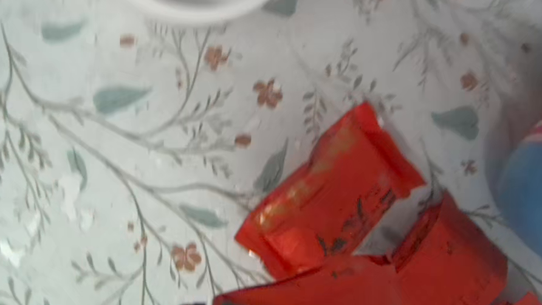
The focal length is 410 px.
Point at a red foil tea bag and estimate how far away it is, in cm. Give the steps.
Location: (320, 213)
Opposite edges: (264, 262), (393, 140)
Span in pixels = √((393 - 264)² + (262 - 140)²) = 178 px
Actual span ≈ 9.2 cm
Distance from the camera = focal length × actual span / span in pixels = 410 × 9.2 / 178 = 21.2 cm
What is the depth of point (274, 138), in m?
0.235
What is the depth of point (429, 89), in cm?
25.2
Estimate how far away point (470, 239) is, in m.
0.236
